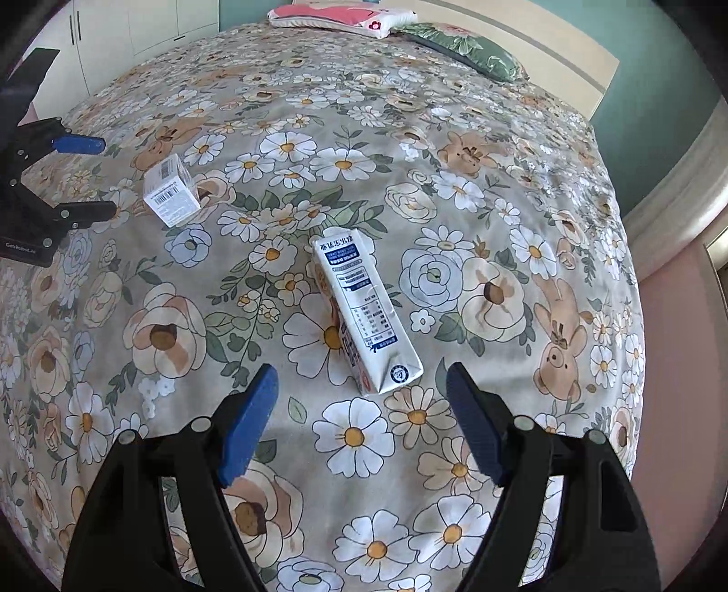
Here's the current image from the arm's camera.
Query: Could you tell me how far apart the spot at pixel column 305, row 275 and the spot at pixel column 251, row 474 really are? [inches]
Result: About 6.8 inches
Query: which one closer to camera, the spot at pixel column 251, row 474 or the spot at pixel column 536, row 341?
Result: The spot at pixel column 251, row 474
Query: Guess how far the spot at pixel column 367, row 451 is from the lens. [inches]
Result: About 7.4 inches
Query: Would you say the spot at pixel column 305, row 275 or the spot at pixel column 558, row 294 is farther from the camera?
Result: The spot at pixel column 558, row 294
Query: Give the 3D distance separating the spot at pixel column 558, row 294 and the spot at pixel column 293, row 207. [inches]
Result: About 12.9 inches
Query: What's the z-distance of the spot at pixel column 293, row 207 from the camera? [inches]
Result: About 10.9 inches
